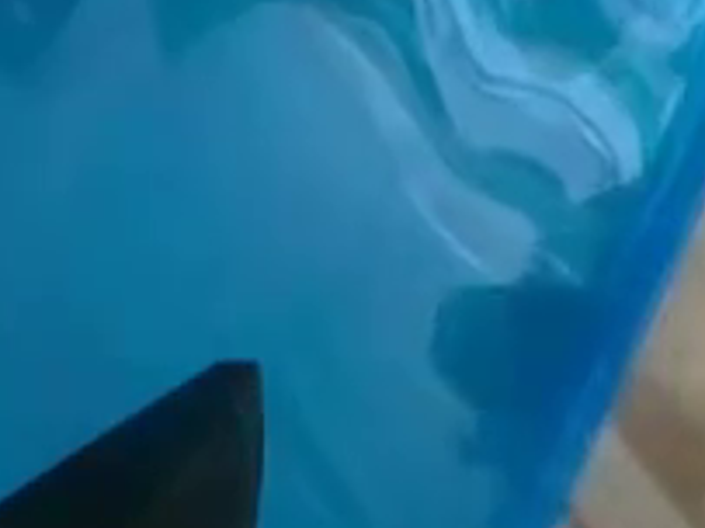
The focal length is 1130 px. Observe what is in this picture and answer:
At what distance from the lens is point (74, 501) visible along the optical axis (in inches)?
2.98

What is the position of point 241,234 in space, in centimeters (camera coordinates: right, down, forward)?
(-1.4, -0.4, 15.0)

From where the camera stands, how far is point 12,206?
17.2 cm

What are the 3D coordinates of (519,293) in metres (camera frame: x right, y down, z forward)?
(0.020, 0.003, 0.131)

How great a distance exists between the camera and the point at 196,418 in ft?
0.296

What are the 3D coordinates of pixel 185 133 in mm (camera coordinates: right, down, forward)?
(-22, -18, 153)

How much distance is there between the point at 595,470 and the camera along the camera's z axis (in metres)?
0.130

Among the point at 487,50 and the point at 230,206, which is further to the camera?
the point at 230,206

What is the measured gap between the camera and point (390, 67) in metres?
0.136

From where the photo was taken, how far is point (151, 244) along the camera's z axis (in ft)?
0.521

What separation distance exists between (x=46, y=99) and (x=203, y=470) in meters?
0.096

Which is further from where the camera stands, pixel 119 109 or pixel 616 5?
pixel 119 109

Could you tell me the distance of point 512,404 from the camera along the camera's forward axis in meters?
0.134

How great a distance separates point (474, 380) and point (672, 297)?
0.026m

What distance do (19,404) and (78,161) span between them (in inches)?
1.57

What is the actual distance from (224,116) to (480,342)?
0.046 meters

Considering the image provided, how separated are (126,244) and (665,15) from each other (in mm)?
81

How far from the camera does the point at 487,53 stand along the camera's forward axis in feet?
0.425

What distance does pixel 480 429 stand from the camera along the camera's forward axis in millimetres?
136

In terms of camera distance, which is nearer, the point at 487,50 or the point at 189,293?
the point at 487,50

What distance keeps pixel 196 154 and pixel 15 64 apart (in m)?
0.036
